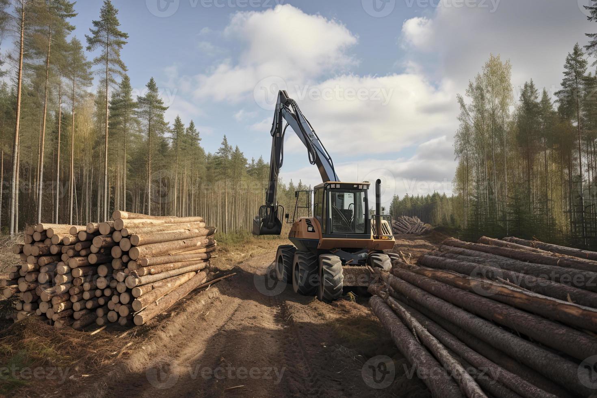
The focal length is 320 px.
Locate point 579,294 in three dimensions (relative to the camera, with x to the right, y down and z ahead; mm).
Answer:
(3626, 1233, 4113)

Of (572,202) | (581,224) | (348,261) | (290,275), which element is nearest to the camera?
(348,261)

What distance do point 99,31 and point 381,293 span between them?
22.0m

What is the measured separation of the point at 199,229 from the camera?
419 inches

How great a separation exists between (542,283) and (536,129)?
2625 centimetres

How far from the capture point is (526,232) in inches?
714

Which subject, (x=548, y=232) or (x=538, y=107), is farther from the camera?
(x=538, y=107)

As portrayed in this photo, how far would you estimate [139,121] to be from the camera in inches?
1019

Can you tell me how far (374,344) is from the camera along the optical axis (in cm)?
559

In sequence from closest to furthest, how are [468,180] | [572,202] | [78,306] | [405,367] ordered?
[405,367]
[78,306]
[572,202]
[468,180]

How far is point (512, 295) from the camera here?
13.8ft

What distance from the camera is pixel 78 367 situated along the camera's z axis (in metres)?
4.68

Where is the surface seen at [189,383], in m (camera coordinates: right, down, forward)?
(-1.50, 2.55, 4.40)

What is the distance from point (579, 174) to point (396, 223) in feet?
76.9

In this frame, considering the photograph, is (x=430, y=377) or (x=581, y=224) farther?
(x=581, y=224)

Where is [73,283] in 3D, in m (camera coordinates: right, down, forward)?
(-4.43, 1.67, 6.28)

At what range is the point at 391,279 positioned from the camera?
7.29 metres

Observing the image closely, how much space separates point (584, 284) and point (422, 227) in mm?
37194

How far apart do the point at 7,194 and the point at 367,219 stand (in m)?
30.9

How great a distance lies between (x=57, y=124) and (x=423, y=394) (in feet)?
106

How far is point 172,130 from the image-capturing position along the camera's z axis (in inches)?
1226

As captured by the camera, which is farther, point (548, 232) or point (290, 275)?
point (548, 232)

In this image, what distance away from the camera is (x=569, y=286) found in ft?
14.5
